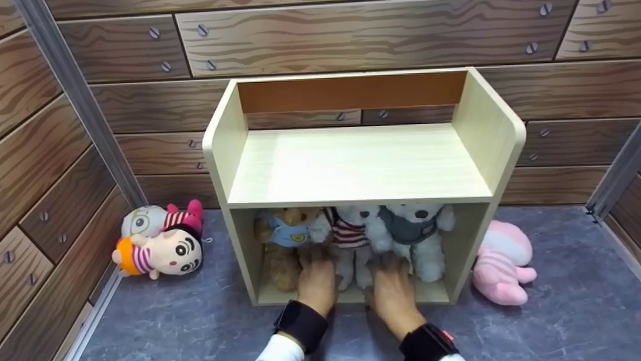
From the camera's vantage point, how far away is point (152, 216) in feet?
2.554

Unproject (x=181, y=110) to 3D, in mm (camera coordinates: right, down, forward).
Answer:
(-309, -156, 730)

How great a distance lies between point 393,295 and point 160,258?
0.476 m

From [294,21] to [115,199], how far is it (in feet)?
2.062

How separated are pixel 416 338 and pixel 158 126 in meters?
0.684

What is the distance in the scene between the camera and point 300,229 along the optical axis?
2.235 feet

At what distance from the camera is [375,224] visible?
2.085ft

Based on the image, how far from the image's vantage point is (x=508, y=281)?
650mm

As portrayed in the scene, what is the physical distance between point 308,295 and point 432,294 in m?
0.273

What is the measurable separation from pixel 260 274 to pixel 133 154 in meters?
0.446

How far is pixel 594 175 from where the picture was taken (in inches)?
33.24

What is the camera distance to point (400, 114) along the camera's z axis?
73.7 centimetres

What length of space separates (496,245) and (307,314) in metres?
0.422

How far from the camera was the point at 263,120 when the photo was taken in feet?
2.433

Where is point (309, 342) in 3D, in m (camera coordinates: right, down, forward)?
(-0.018, 0.247, 0.508)

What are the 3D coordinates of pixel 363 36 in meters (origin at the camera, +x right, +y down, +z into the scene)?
(0.078, -0.267, 0.629)

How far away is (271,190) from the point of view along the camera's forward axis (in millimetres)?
509

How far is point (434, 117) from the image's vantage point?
736mm
